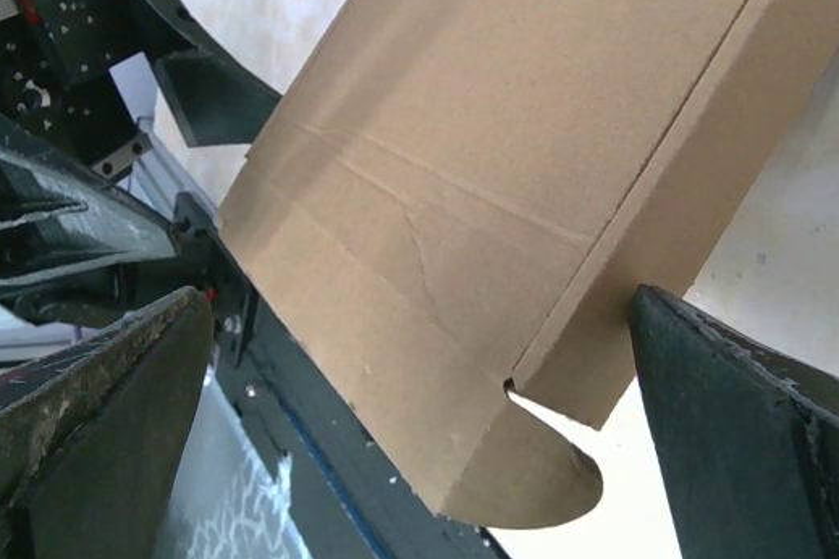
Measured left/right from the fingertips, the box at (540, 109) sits 0.029 m right.
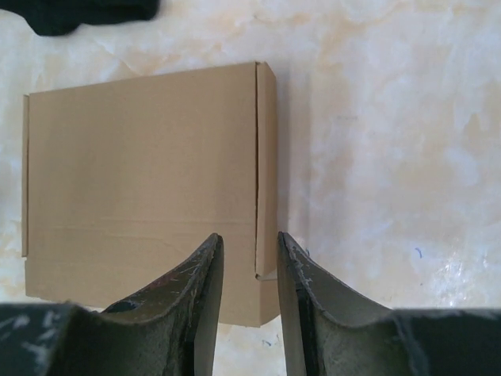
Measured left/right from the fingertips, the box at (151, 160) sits 0.069 m left.
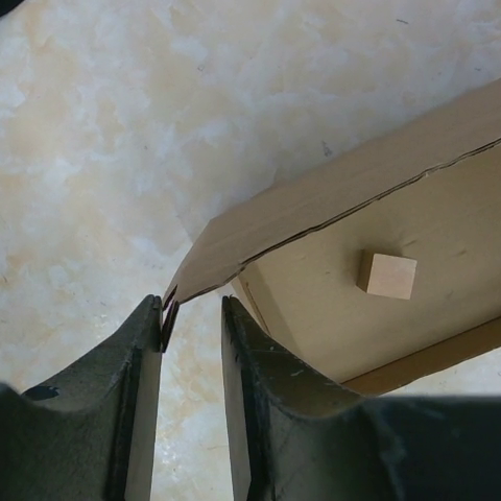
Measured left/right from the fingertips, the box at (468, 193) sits 0.171 m right.
